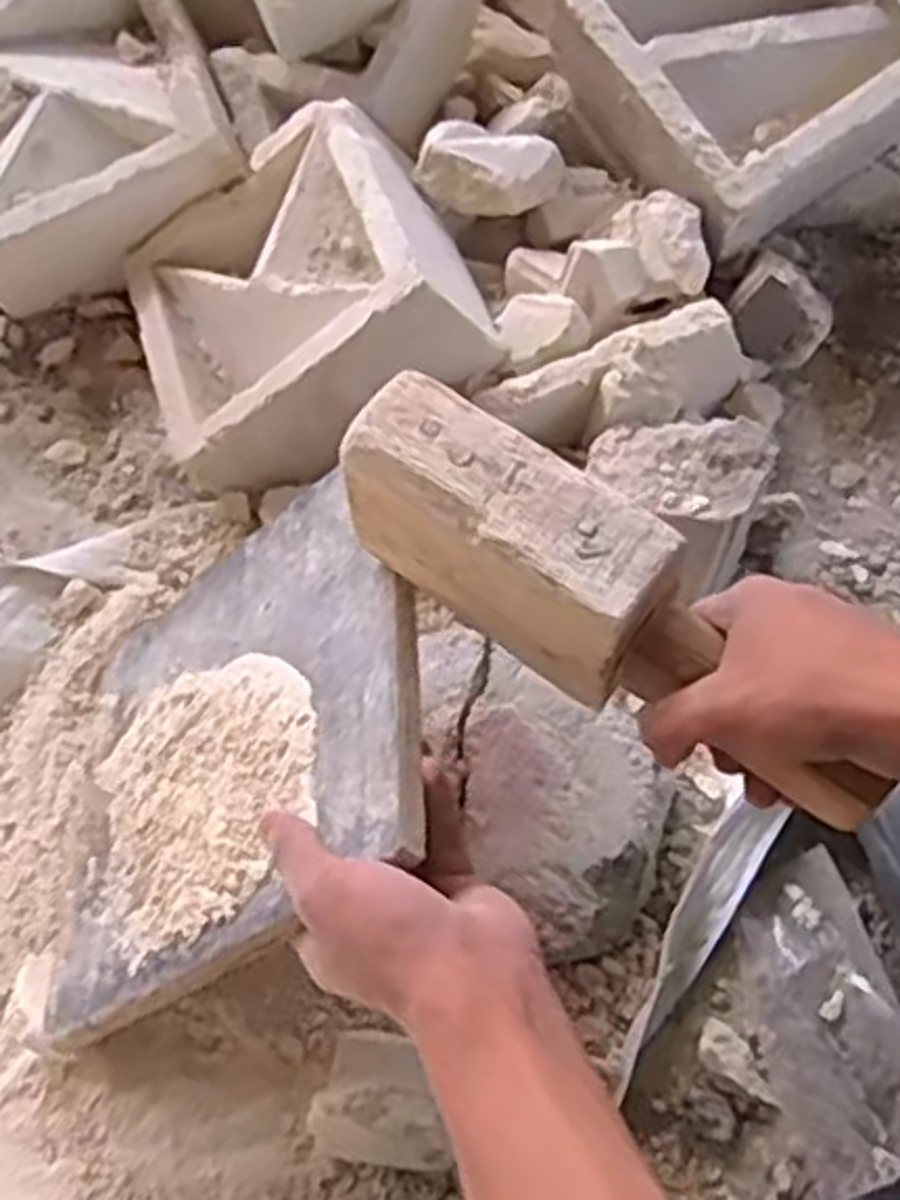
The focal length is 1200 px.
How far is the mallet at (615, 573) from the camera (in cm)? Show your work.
Endpoints: (350, 427), (890, 789)
Actual span: about 26.3 cm
Span in pixels = sqrt((890 - 350)^2 + (789 - 427)^2) = 650 px
Distance = focal length * actual span / span in pixels = 1200 * 26.3 / 650 = 48.6 cm
